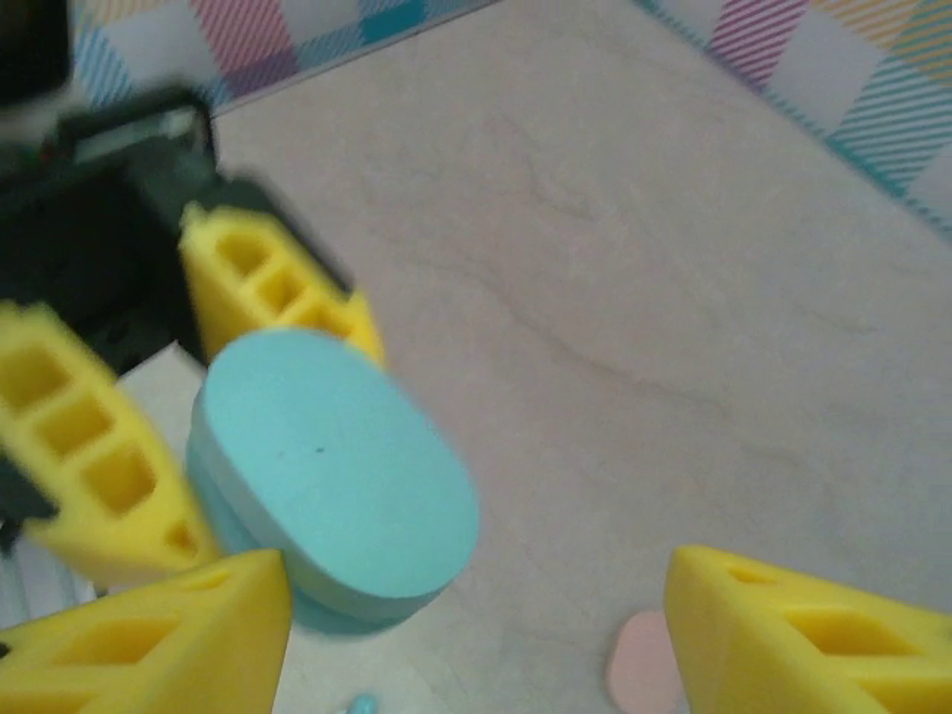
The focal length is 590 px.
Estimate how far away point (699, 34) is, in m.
0.646
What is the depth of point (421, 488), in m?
0.108
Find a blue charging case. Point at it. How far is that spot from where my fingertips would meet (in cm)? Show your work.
Where the fingertips would meet: pixel (478, 579), depth ≈ 9.3 cm
Blue charging case: pixel (316, 461), depth ≈ 10.3 cm
Forward = object depth − fingertip depth = 10.3 − 9.3 = 1.0 cm
Right of the fingertips ≈ -2.8 cm
Down from the fingertips ≈ -1.7 cm
Distance = √(forward² + right² + down²) = √(1.0² + (-2.8)² + (-1.7)²) = 3.4 cm
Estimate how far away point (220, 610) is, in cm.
7.0
